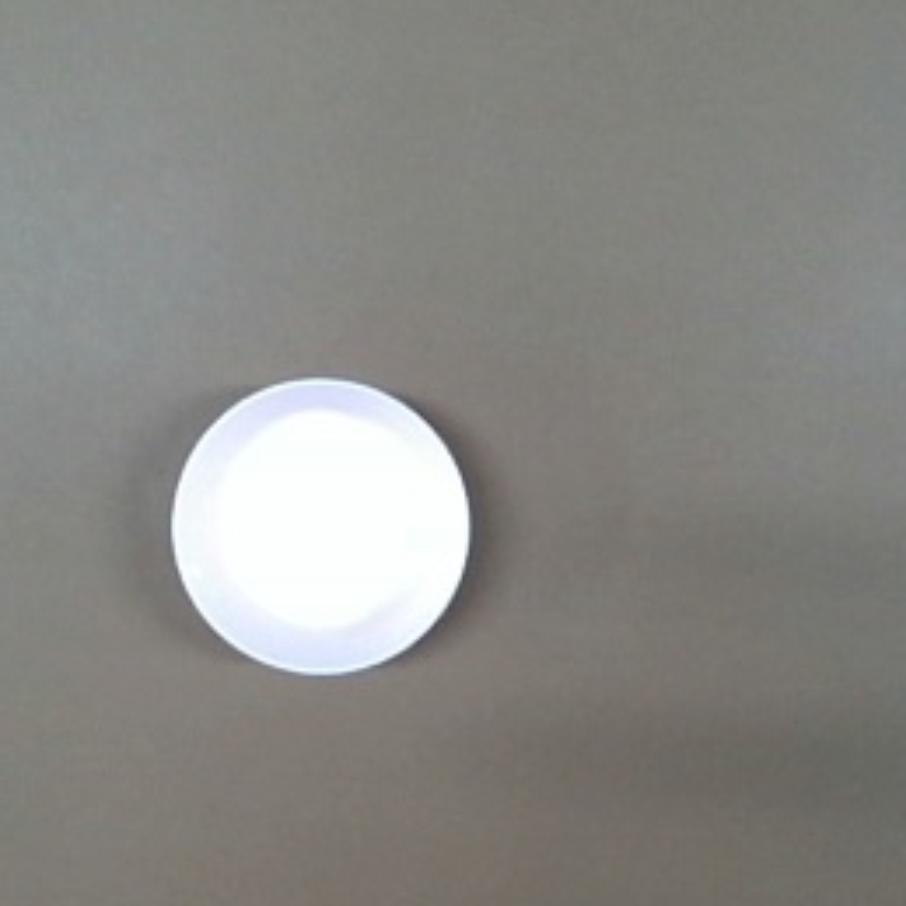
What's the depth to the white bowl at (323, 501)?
58.1 cm.
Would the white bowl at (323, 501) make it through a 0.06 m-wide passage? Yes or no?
No.
